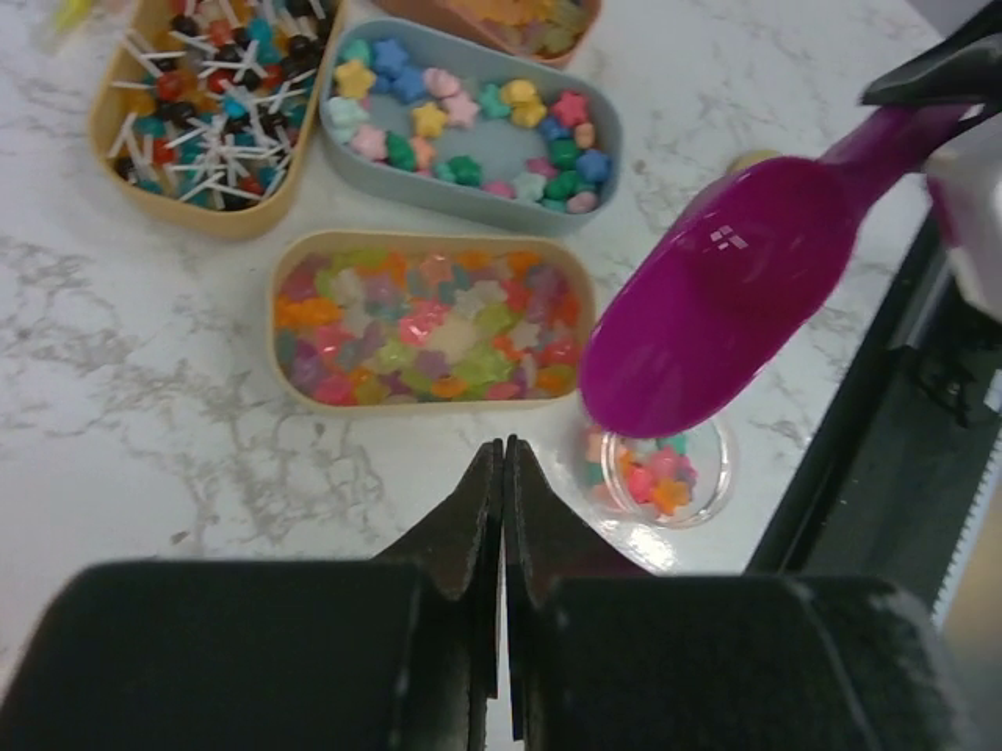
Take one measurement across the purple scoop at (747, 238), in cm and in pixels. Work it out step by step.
Physical size ≈ 5.8 cm
Edges: (696, 198), (823, 299)
Size in pixels = sqrt((823 - 696)^2 + (299 - 198)^2) = 162 px
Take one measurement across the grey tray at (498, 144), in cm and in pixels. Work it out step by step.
Physical size ≈ 10.8 cm
Edges: (442, 212), (494, 52)
Size in pixels = sqrt((494 - 442)^2 + (212 - 52)^2) = 168 px
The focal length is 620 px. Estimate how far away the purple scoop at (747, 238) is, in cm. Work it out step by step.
Depth = focal length * physical size / size in pixels = 620 * 5.8 / 162 = 22.2 cm
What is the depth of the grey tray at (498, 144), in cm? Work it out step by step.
Depth = focal length * physical size / size in pixels = 620 * 10.8 / 168 = 39.9 cm
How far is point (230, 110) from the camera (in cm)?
34.6
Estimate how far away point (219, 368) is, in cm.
34.8
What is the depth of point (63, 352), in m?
0.326
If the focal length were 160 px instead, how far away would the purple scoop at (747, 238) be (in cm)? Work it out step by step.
Depth = focal length * physical size / size in pixels = 160 * 5.8 / 162 = 5.7 cm
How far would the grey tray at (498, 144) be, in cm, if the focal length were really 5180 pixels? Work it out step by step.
Depth = focal length * physical size / size in pixels = 5180 * 10.8 / 168 = 333.0 cm
